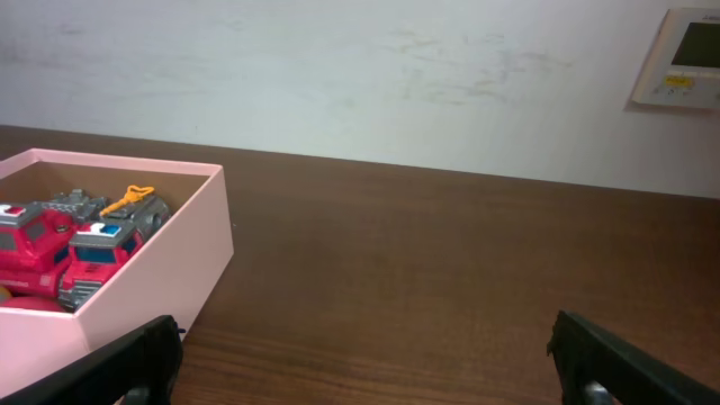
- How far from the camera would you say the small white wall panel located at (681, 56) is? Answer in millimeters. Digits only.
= 485
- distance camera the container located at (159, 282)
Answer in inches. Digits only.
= 9.8
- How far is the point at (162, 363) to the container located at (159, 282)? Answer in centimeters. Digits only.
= 18.4
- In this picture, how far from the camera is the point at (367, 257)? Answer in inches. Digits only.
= 15.7
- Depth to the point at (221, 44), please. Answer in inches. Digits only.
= 22.0
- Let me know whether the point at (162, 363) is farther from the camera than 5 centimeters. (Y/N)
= Y
